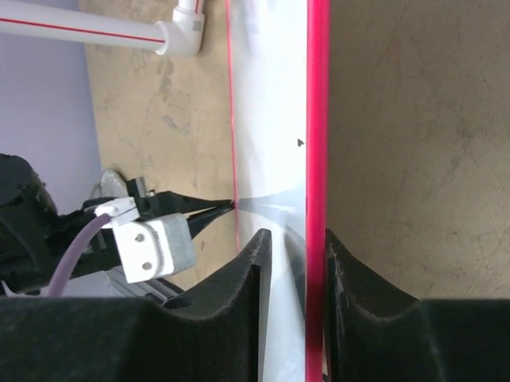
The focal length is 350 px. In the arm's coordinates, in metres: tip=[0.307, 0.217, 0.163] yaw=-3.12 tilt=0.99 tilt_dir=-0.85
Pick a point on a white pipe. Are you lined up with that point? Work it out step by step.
White pipe: pixel (7, 16)
Going straight down, the gripper lands at: (437, 218)
Error right in the image ≈ -0.254 m
Error up in the image ≈ 0.152 m
Image right, in the arm's axes = (cos(yaw), sin(yaw)) = (cos(-3.12), sin(-3.12)) = (-1.000, -0.022)
Image up, in the arm's axes = (-sin(yaw), cos(yaw)) = (0.022, -1.000)
Move = error right · image right + error up · image up = -0.254 · (-1.000, -0.022) + 0.152 · (0.022, -1.000) = (0.257, -0.146) m
Goal = tip + move = (0.307, 0.217) + (0.257, -0.146) = (0.564, 0.071) m
Distance to move = √(0.257² + (-0.146)²) = 0.296 m
Lined up (within 0.02 m)? 0.296 ≥ 0.02, so no
